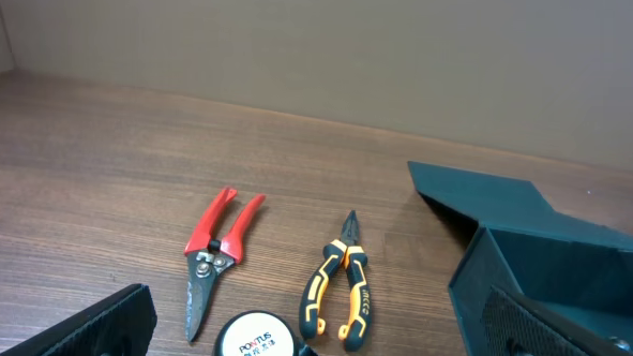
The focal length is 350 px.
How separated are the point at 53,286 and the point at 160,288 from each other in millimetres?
78

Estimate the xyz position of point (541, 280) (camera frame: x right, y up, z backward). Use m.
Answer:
(0.207, -0.094, -0.314)

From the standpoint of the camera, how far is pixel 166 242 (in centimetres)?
32.4

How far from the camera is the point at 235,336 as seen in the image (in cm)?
21.8

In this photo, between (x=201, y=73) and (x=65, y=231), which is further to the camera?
(x=201, y=73)

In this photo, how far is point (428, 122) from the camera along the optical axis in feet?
2.02

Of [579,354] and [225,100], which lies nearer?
[579,354]

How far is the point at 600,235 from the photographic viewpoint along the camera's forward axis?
12.74 inches

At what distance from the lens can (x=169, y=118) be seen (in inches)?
21.05

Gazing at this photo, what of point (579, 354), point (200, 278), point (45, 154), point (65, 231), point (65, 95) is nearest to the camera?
point (579, 354)

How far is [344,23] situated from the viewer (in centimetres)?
53.4

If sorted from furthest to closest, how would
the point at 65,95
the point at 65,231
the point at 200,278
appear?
the point at 65,95, the point at 65,231, the point at 200,278

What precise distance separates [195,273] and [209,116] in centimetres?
33.3

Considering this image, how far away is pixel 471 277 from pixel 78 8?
66.9 cm

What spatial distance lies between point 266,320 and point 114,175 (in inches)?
10.83

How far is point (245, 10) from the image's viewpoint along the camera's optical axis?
0.53 metres

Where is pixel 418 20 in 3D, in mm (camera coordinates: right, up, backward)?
(155, 239, -525)

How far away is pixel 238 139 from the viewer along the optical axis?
50.9 cm

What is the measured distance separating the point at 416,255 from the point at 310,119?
33.0 cm

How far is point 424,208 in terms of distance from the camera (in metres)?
0.43

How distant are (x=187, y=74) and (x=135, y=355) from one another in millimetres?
582

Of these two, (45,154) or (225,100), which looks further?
(225,100)

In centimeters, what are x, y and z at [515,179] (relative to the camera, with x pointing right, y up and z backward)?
(31.1, -0.2, -53.5)
